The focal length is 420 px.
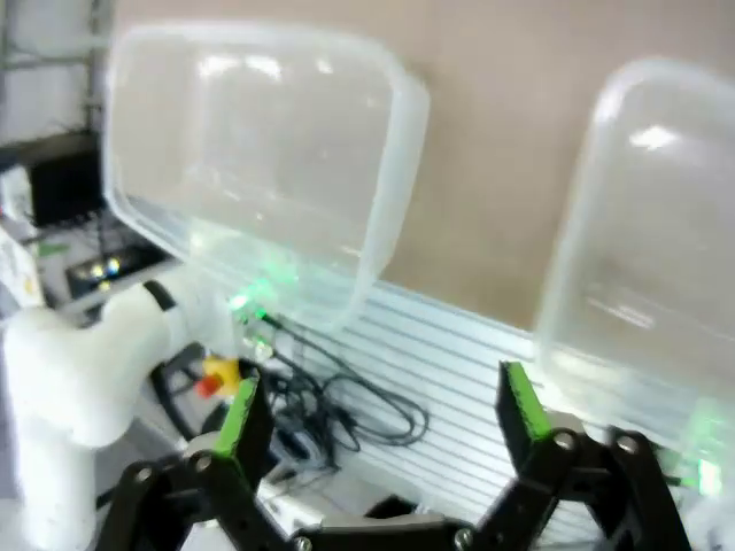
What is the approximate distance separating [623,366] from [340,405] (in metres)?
0.482

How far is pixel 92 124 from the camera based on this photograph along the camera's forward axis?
1880 mm

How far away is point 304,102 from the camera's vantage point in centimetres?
35.8

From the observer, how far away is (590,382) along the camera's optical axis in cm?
33.2

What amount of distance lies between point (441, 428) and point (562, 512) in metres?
0.255

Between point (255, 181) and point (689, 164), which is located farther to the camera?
point (255, 181)

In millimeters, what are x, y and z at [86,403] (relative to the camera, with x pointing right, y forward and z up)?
(-312, 375, -131)

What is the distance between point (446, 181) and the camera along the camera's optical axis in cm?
32.3

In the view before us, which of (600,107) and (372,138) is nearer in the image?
(600,107)

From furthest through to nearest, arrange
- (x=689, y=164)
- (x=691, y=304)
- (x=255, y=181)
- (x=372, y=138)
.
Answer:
1. (x=255, y=181)
2. (x=372, y=138)
3. (x=691, y=304)
4. (x=689, y=164)

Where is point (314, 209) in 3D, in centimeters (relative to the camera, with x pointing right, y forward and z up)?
(-5.1, 39.3, 7.2)

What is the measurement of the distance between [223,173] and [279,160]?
86 mm

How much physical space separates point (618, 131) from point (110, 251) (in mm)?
2409

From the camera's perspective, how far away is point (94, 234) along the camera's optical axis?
197.5cm

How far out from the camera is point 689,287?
0.820ft

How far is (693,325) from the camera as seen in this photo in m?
0.256

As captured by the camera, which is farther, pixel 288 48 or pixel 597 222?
pixel 288 48

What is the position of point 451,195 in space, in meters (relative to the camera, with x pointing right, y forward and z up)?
(0.068, 0.325, 0.072)

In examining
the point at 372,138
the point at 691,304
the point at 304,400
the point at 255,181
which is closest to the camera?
the point at 691,304

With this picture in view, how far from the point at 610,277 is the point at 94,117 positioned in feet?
8.321

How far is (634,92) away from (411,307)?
1.257 ft

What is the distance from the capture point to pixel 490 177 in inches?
11.97

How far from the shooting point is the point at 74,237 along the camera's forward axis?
2.086m
